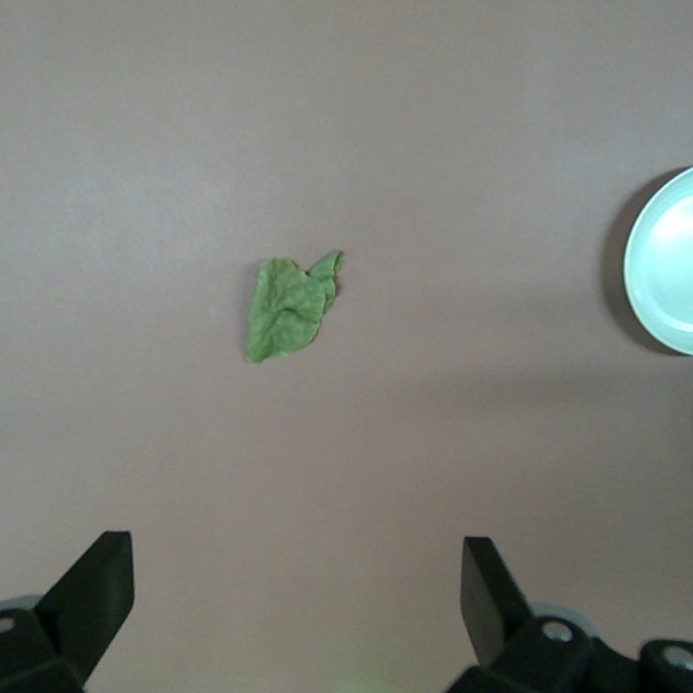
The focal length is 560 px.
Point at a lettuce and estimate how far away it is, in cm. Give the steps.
Position in the image: (288, 306)
Endpoints: (251, 299), (326, 311)
Span in pixels = sqrt((326 - 251)^2 + (311 - 299)^2) = 76 px
Real span: about 7.8 cm
Depth = focal length * real span / span in pixels = 560 * 7.8 / 76 = 57.5 cm
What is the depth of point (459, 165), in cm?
57.1
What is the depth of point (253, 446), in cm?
62.8
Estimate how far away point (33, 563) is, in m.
0.66
